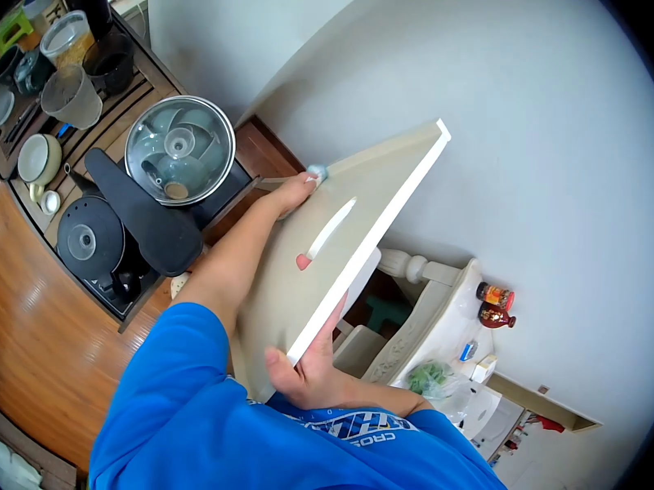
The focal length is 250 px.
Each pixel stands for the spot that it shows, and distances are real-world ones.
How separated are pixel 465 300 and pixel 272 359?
74.3cm

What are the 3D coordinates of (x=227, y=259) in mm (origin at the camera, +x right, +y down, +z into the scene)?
(-111, 16, 267)

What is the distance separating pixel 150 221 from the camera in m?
0.19

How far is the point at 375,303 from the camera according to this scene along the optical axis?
156.6 cm

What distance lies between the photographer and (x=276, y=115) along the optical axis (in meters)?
0.88

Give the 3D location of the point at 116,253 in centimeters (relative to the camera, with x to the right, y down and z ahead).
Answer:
(-25.0, 0.8, 22.2)

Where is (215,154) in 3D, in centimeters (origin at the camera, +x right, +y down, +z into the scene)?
(-15.9, -13.2, 32.2)

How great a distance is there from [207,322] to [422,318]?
681 millimetres

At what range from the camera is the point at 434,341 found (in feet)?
2.21

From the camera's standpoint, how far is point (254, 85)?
0.50m

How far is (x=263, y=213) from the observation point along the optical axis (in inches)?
13.94

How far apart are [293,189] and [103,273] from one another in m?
0.32

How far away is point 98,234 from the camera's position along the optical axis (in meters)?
0.20

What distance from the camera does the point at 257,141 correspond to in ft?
3.40

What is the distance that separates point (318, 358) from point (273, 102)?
88.3 cm

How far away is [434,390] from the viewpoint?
56.5 cm
